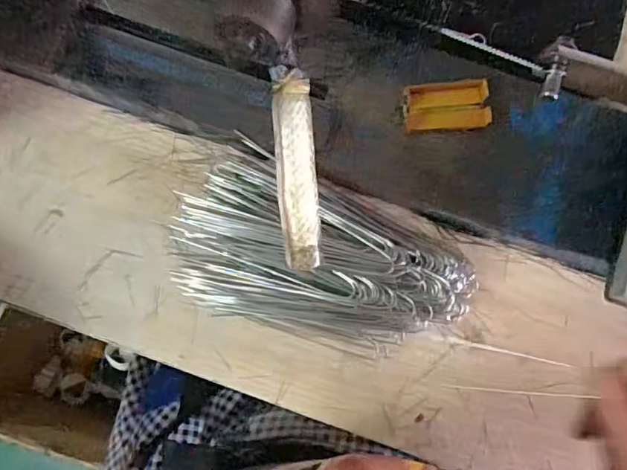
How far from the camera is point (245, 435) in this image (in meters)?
0.364

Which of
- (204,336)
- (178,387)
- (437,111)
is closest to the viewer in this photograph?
(437,111)

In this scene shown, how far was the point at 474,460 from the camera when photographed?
346 millimetres

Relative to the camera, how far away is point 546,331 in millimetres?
357

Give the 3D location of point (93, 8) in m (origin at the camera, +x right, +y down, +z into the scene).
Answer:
(-0.145, -0.149, 0.332)

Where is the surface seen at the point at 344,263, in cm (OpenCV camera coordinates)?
(2.0, 1.9, 32.7)

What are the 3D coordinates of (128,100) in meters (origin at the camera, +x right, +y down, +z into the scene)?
(-0.131, -0.095, 0.355)

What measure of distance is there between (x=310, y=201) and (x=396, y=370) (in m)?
0.171

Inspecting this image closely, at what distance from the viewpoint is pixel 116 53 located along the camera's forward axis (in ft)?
1.126

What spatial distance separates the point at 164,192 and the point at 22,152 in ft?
0.356

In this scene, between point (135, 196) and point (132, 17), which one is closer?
point (132, 17)

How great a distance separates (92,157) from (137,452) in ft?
0.756

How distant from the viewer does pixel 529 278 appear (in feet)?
1.190

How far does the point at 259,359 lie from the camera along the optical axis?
351 mm

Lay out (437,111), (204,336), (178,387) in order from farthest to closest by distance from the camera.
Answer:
(178,387), (204,336), (437,111)

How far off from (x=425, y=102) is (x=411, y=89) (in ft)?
0.040

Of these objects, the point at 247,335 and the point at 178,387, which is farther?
the point at 178,387

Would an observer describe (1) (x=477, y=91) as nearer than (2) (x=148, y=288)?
Yes

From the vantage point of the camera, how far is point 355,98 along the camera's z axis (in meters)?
0.332

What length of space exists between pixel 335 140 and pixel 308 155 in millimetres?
106

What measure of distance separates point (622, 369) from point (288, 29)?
0.243m

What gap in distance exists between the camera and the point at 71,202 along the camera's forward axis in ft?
1.211

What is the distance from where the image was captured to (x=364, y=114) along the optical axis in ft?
1.092
